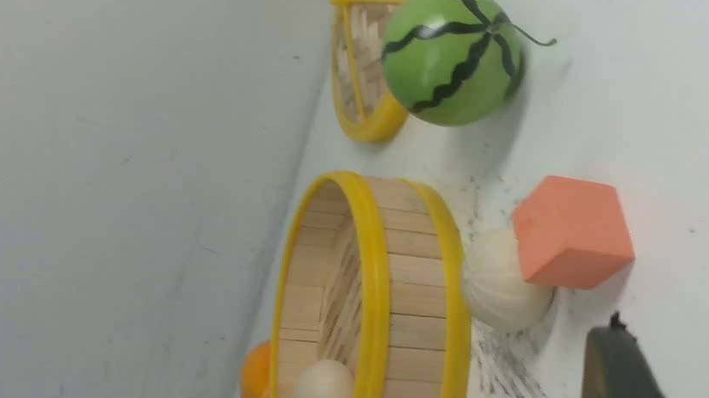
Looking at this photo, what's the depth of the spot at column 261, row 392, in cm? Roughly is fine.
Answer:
65 centimetres
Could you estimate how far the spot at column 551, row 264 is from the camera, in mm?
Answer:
328 millimetres
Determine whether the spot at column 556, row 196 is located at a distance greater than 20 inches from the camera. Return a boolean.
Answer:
false
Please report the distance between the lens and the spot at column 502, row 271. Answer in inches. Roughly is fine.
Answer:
15 inches
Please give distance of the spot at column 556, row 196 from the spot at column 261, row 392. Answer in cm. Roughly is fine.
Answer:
40 centimetres
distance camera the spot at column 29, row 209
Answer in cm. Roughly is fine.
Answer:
85 centimetres
